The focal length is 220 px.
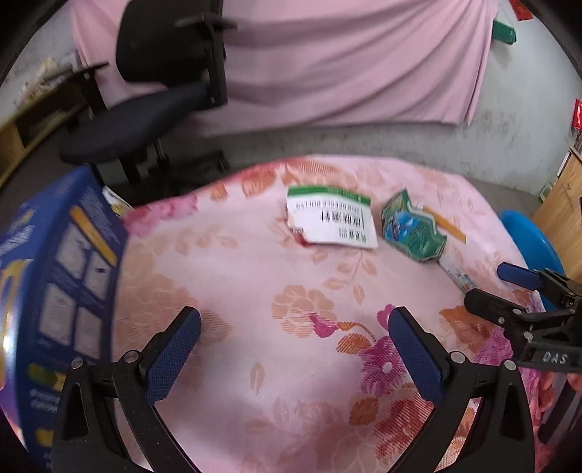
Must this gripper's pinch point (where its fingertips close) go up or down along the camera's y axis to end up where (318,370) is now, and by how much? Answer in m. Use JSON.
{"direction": "down", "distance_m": 0.027}

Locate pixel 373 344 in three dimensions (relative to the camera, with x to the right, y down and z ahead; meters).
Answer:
(0.045, 0.054, 0.108)

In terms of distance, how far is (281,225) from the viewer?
17.3 centimetres

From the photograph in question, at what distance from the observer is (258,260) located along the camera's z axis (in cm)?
14.4

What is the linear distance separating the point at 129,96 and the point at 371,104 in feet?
3.361

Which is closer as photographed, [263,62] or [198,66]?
[198,66]

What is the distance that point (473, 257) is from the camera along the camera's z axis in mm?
172

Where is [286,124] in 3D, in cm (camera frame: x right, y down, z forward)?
(-2.3, -50.9, 84.8)

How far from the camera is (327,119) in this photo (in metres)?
0.848

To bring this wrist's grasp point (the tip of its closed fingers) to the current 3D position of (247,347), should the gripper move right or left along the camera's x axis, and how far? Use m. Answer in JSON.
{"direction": "left", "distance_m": 0.022}

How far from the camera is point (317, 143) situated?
3.352 feet

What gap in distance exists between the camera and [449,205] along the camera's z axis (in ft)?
0.720

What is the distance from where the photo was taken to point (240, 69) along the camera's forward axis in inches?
25.02

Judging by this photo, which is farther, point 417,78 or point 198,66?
point 417,78

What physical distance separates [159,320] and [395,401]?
138 mm

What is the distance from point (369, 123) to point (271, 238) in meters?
1.008

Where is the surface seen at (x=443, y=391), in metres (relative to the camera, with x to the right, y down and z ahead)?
(0.051, 0.049, 0.050)

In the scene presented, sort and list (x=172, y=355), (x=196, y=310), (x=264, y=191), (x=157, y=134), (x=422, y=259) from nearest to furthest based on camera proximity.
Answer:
(x=172, y=355), (x=196, y=310), (x=422, y=259), (x=264, y=191), (x=157, y=134)

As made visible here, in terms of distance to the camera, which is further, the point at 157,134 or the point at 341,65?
the point at 341,65

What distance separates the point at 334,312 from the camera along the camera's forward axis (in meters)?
0.122

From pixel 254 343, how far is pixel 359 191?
173 millimetres

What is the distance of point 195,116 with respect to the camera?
29.39 inches

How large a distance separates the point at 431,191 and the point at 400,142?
1.023 meters

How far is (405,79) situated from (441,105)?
0.858 feet

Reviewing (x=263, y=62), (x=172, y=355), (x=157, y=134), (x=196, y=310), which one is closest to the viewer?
(x=172, y=355)

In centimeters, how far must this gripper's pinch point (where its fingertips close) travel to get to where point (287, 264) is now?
2.6

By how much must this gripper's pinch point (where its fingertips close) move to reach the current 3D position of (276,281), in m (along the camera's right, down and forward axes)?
(-0.009, -0.013, 0.003)
